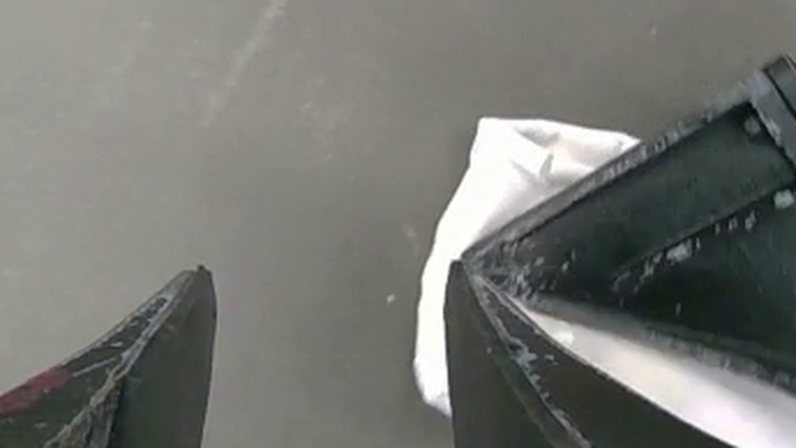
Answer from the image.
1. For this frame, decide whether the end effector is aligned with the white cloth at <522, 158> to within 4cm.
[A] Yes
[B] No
[B] No
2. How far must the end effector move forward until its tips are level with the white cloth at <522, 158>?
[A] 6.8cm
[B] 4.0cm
[A] 6.8cm
